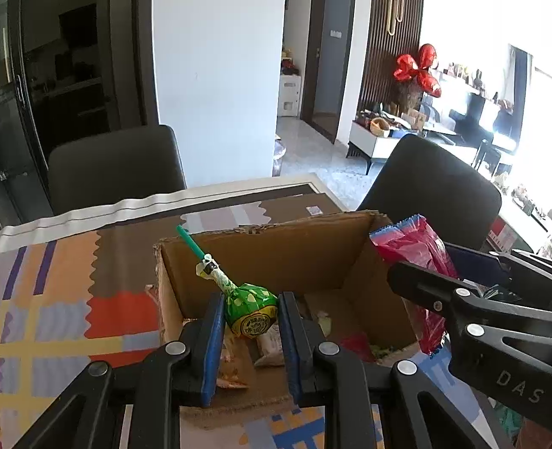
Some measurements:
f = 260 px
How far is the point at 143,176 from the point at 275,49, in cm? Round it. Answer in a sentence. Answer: The distance from the point at 143,176 to the point at 275,49 is 93 centimetres.
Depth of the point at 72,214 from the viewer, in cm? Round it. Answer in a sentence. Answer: The depth at the point at 72,214 is 44 centimetres.
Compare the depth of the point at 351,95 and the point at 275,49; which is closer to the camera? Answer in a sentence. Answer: In the depth comparison of the point at 351,95 and the point at 275,49, the closer one is the point at 275,49.
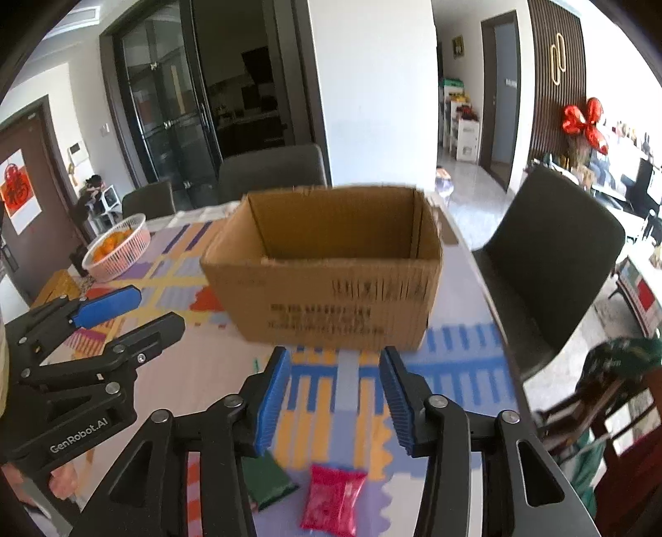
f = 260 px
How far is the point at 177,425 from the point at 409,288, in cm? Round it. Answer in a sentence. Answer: The distance from the point at 177,425 to the point at 409,288 is 19 centimetres.
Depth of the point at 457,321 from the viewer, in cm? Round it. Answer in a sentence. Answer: The depth at the point at 457,321 is 32 centimetres.
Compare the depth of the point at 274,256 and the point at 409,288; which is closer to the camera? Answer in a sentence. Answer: In the depth comparison of the point at 274,256 and the point at 409,288, the closer one is the point at 409,288.
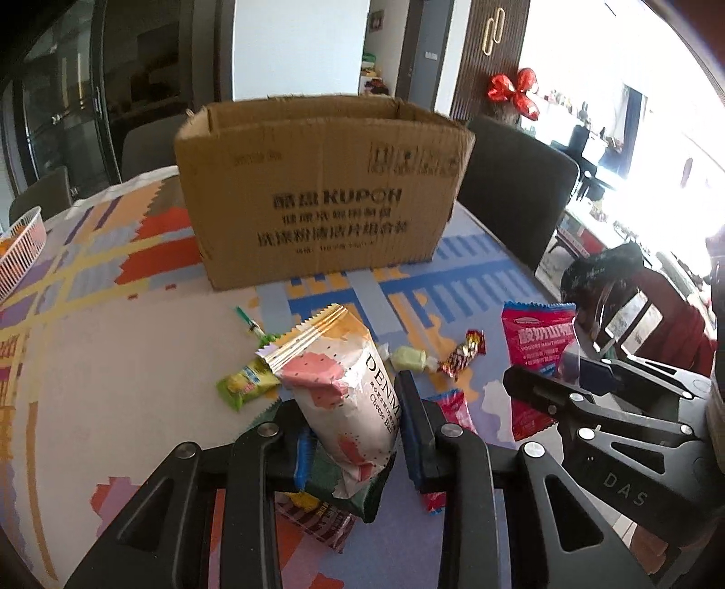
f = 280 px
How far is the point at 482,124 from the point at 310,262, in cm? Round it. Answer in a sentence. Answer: The distance from the point at 482,124 to the point at 310,262 is 73 centimetres.
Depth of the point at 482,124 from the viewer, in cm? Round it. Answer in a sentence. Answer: The depth at the point at 482,124 is 62 centimetres.
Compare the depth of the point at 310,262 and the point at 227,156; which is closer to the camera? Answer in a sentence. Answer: In the depth comparison of the point at 310,262 and the point at 227,156, the closer one is the point at 227,156.
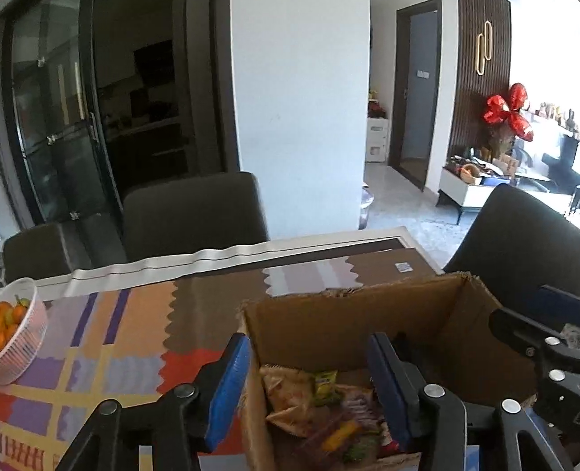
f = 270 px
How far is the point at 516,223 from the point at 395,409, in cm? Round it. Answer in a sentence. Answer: The distance from the point at 516,223 to the point at 395,409 is 72 centimetres.
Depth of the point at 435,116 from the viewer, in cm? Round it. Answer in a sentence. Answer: The depth at the point at 435,116 is 217 centimetres.
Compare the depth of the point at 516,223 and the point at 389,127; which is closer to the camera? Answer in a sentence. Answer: In the depth comparison of the point at 516,223 and the point at 389,127, the closer one is the point at 516,223.
